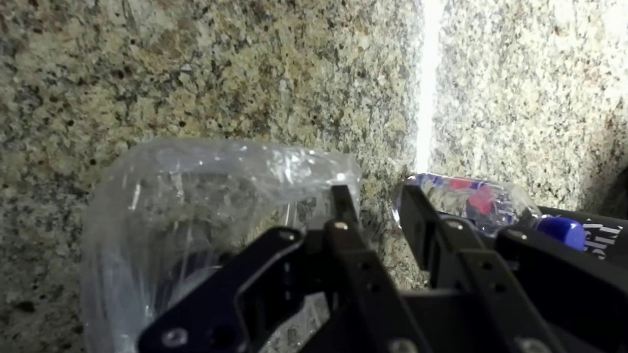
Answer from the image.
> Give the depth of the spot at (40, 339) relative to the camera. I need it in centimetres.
28.9 centimetres.
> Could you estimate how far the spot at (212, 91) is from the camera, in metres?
0.327 metres.
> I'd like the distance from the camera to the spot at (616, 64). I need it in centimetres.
57.3 centimetres.
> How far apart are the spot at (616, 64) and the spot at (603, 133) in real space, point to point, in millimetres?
107 millimetres.
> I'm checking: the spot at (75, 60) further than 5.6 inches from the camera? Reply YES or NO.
YES.
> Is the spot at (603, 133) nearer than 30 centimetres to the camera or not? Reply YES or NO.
NO.
